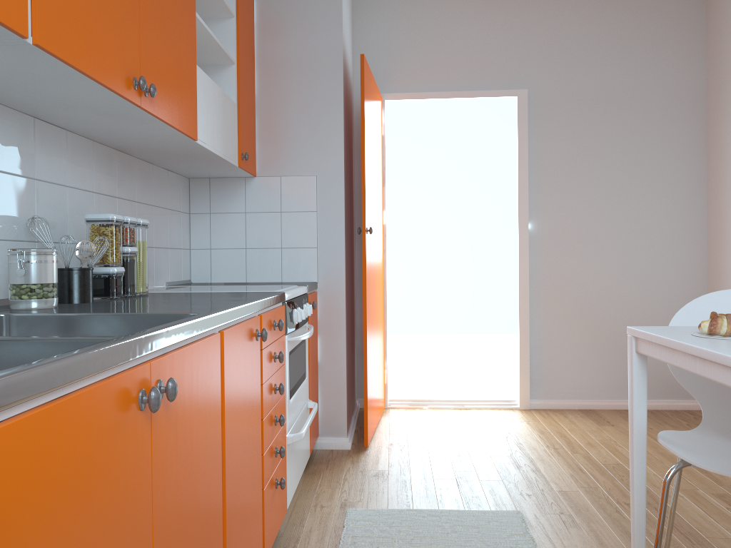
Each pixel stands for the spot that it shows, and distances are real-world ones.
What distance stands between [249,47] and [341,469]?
2097mm

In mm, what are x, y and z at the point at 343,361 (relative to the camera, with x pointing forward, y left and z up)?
(3267, 14, -488)

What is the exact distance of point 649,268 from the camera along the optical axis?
4037 mm

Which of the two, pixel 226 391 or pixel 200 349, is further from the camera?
pixel 226 391

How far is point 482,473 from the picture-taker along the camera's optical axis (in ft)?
9.42

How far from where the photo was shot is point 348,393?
337 centimetres

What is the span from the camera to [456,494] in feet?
8.58

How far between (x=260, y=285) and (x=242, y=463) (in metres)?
1.32

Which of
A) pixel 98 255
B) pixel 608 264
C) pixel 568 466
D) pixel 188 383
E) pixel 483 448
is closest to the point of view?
pixel 188 383

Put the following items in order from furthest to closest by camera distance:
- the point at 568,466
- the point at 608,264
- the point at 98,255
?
the point at 608,264
the point at 568,466
the point at 98,255

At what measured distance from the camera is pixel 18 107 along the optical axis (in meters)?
1.77

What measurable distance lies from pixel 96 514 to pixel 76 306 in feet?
3.00

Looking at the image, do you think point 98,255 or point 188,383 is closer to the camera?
point 188,383

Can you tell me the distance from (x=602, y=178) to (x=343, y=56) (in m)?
1.91

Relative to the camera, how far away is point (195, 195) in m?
3.31

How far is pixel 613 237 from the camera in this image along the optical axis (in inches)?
160

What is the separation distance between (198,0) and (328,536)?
2223 mm

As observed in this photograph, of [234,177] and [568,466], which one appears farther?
[234,177]

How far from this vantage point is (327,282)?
3.27 m

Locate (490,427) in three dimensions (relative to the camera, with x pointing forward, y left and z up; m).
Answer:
(3.66, -0.83, -0.93)

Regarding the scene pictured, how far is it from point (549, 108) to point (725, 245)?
52.8 inches

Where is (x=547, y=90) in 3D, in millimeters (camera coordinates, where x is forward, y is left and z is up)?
(4069, -1290, 1137)

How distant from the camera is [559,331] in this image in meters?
4.08
